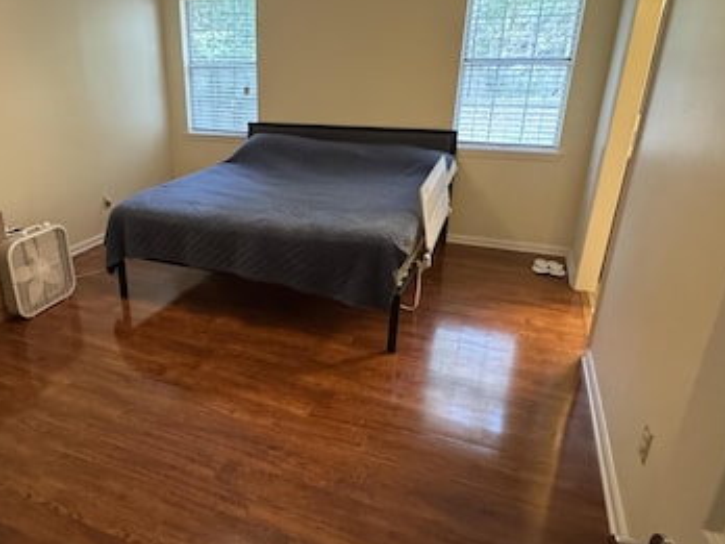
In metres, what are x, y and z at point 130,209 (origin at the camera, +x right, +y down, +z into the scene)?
(-1.42, -0.38, 2.99)

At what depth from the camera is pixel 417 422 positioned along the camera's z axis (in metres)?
2.37

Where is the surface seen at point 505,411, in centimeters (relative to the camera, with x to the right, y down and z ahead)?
(59, 62, 251)

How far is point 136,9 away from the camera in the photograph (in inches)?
166

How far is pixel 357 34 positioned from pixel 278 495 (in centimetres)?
363

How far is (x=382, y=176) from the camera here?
12.9ft

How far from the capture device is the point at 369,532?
5.93ft

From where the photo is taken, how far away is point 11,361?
247 cm

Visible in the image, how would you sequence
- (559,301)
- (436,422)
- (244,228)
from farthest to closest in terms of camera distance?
(559,301) → (244,228) → (436,422)

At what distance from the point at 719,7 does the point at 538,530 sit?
5.56 ft

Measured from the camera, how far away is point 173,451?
2038 millimetres

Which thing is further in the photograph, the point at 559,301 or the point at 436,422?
the point at 559,301

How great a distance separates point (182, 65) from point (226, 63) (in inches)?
17.3

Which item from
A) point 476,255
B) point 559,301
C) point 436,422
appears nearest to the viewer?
point 436,422

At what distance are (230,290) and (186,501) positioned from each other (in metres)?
1.78

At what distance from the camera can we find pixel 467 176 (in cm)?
450

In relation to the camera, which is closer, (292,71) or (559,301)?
(559,301)

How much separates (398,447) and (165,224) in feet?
5.88

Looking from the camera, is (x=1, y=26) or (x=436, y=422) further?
(x=1, y=26)

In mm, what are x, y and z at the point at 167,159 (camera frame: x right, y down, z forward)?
(-1978, -1123, 5017)

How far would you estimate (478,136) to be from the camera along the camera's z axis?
4438 millimetres

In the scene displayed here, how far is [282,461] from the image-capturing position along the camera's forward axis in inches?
81.0

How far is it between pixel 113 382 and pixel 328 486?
3.88 feet
